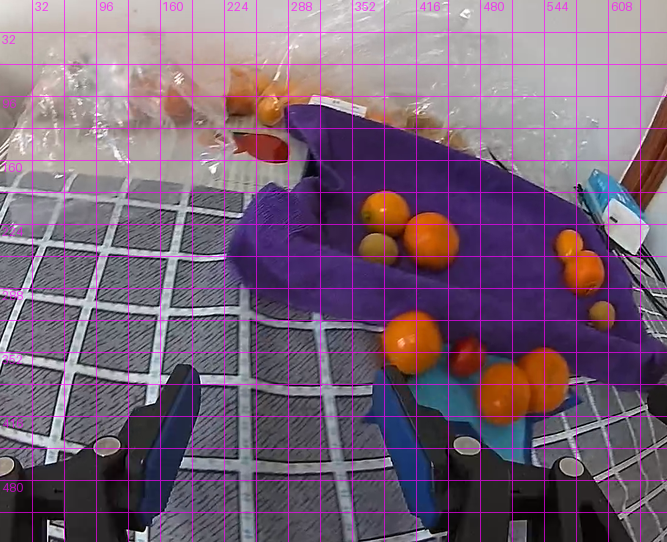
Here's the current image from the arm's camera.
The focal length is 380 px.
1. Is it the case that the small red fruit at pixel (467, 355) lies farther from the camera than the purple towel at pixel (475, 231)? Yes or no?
No
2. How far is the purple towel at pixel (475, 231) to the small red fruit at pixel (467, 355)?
15.2 centimeters
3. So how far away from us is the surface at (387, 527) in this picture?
13.4 centimeters
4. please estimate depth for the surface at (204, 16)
34.2 centimeters
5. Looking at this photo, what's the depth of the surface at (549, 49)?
40.6 centimeters
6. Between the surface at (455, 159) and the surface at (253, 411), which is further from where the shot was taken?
The surface at (455, 159)
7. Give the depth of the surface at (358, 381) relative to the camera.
18.5 centimeters
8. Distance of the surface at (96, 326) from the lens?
15.8 centimeters
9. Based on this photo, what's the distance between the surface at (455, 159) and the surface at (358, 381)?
25.9 centimeters
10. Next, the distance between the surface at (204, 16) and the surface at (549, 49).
46.5 centimeters
